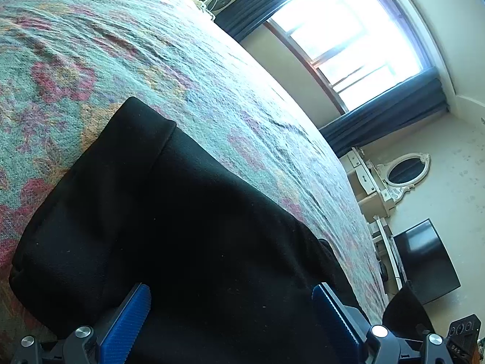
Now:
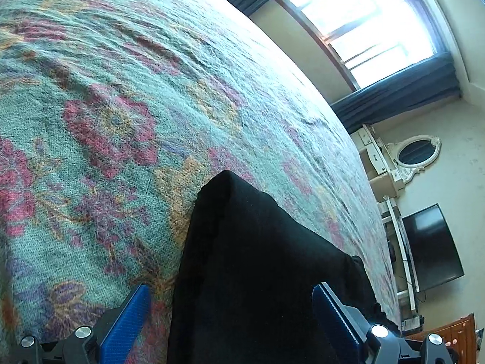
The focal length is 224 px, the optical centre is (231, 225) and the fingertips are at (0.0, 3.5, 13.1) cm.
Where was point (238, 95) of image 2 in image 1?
[191, 82]
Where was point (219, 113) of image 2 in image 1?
[163, 88]
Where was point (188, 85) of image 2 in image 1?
[140, 67]
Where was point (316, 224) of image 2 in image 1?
[264, 193]
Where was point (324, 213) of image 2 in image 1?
[280, 191]
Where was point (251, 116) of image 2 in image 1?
[200, 97]
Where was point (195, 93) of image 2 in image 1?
[144, 73]
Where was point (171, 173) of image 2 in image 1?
[96, 108]
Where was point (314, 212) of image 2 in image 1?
[263, 183]
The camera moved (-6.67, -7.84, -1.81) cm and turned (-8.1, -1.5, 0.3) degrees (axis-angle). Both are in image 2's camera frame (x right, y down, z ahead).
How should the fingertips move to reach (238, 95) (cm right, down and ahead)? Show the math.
In image 1: (191, 82)
Lens distortion: too large to triangulate
Depth ≈ 27.9 cm
Right of the camera ≈ 1.0 cm
Down from the camera ≈ -18.2 cm
Offset = (right, down, depth) - fingertips = (1.0, -18.2, 27.9) - (0.0, 3.5, 13.1) = (1.0, -21.7, 14.8) cm
Would closing now pinch that exact spot? no
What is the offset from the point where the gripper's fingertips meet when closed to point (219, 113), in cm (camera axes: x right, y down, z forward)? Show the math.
In image 1: (163, 88)
Lens distortion: too large to triangulate
Depth ≈ 22.7 cm
Right of the camera ≈ -1.3 cm
Down from the camera ≈ -12.4 cm
Offset = (right, down, depth) - fingertips = (-1.3, -12.4, 22.7) - (0.0, 3.5, 13.1) = (-1.3, -15.9, 9.6) cm
Would closing now pinch that exact spot? no
